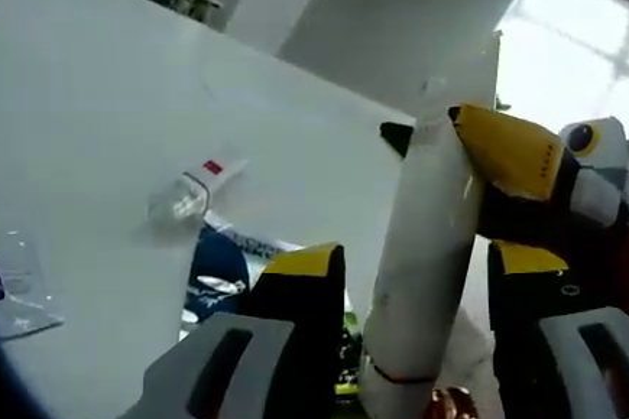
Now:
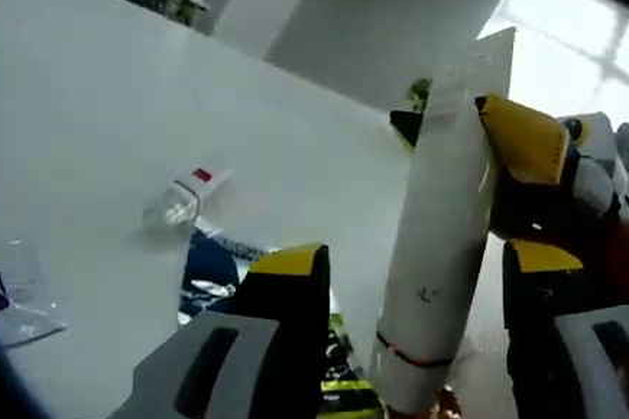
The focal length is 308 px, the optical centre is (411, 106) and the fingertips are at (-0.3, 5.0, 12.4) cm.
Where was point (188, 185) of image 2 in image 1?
[197, 177]
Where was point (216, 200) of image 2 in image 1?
[223, 194]
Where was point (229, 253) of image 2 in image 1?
[239, 248]
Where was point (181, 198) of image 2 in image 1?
[190, 191]
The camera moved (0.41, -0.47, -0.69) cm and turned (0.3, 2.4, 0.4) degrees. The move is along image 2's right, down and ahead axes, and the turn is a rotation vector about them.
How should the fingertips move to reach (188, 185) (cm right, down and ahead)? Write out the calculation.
Same point in image 1: (197, 177)
Lens distortion: too large to triangulate
Depth by eye ≈ 18.2 cm
Right of the camera ≈ -16.9 cm
Down from the camera ≈ 6.0 cm
Offset = (right, down, depth) - fingertips = (-16.9, 6.0, 18.2) - (-0.3, 5.0, 12.4) = (-16.6, 1.0, 5.8) cm
Between the fingers? no
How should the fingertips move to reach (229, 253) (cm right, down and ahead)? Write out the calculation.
Same point in image 1: (239, 248)
Lens distortion: too large to triangulate
Depth by eye ≈ 17.9 cm
Right of the camera ≈ -13.5 cm
Down from the camera ≈ 10.9 cm
Offset = (right, down, depth) - fingertips = (-13.5, 10.9, 17.9) - (-0.3, 5.0, 12.4) = (-13.2, 5.9, 5.5) cm
Between the fingers? no
